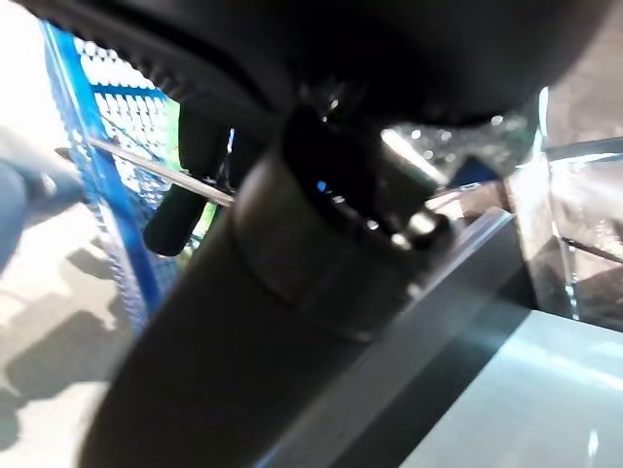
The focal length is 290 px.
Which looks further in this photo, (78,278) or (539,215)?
(539,215)

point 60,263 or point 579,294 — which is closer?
point 60,263

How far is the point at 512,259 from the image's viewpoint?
2.295 ft

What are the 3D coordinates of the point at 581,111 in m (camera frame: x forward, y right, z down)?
(0.629, 0.579, -0.302)

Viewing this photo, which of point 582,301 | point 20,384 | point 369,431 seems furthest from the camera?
point 582,301

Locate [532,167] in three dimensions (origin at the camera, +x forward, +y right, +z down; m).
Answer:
(0.701, 0.520, -0.199)

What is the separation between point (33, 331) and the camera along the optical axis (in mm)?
405

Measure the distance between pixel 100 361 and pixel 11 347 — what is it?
111 millimetres

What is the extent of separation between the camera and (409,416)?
59.6cm

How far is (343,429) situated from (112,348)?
15.99 inches

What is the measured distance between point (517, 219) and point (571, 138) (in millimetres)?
211

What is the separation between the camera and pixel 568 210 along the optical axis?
28.77 inches

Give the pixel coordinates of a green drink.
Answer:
[174,135]

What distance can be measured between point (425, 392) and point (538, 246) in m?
0.464

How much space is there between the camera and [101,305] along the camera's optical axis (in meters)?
0.439

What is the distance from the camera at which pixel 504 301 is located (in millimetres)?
699

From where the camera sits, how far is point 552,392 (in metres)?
0.591

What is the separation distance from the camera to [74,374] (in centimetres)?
42.9
